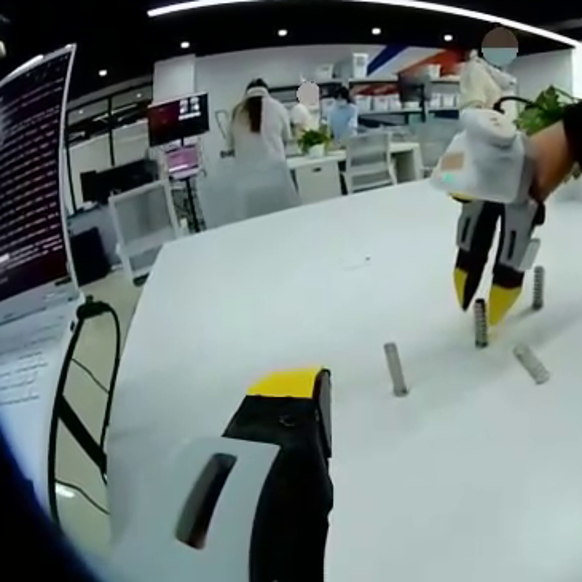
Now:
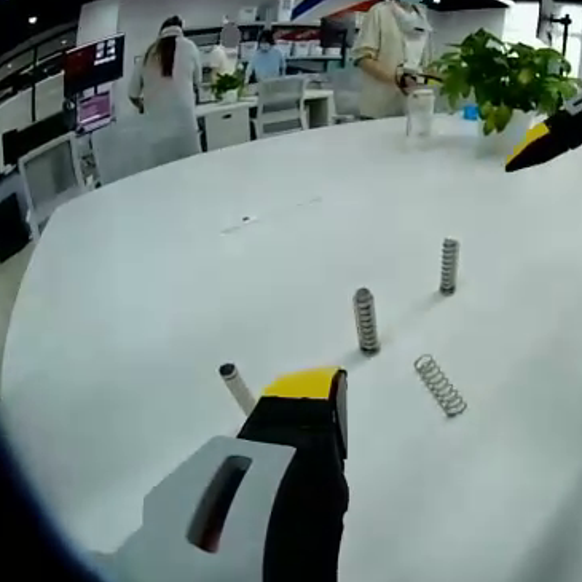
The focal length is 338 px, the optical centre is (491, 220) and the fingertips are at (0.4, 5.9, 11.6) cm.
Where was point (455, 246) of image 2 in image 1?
[542, 271]
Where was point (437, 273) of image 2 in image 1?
[530, 292]
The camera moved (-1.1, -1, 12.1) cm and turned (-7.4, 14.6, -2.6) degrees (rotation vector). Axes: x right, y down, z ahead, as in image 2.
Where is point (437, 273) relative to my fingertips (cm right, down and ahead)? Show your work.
In image 1: (530, 292)
Lens distortion: too large to triangulate
Depth ≈ 35.4 cm
Right of the camera = (x - centre x) * depth / focal length = (437 - 491) * 35.4 / 338 = -5.7 cm
Down from the camera = (y - centre y) * depth / focal length = (273 - 220) * 35.4 / 338 = 5.6 cm
From the fingertips = (right, down, depth) - fingertips = (-5.7, 5.6, 35.4) - (0.4, 5.9, 11.6) = (-6.1, -0.3, 23.8) cm
Would the fingertips close on that exact spot? no
